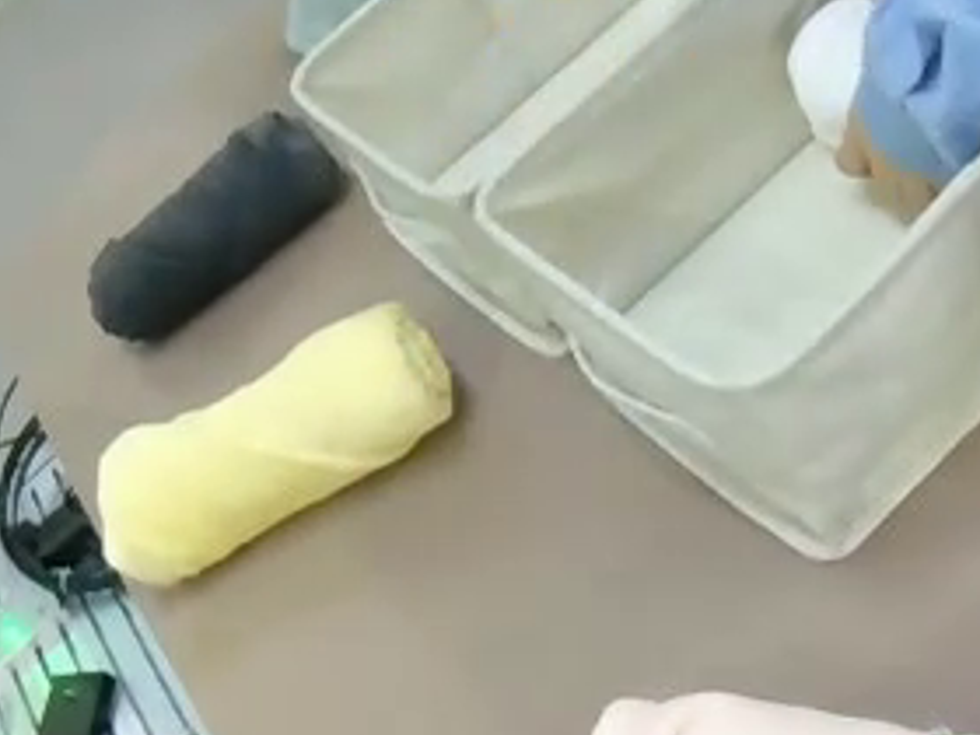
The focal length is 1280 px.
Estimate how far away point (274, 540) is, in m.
0.76
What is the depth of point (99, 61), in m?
3.32
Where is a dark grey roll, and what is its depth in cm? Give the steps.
Position in the image: (267, 183)
Opposite edges: (175, 192), (245, 275)
Size in pixels = √((245 - 175)² + (275 - 192)²) = 109 px
True size ≈ 7.9 cm
Distance = focal length · true size / size in pixels = 1280 · 7.9 / 109 = 92.8 cm
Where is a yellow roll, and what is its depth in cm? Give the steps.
Position in the image: (204, 481)
Opposite edges: (240, 391), (302, 509)
Size in pixels = √((302 - 240)² + (509 - 391)²) = 133 px
True size ≈ 7.7 cm
Distance = focal length · true size / size in pixels = 1280 · 7.7 / 133 = 74.1 cm
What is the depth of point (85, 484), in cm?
87.0
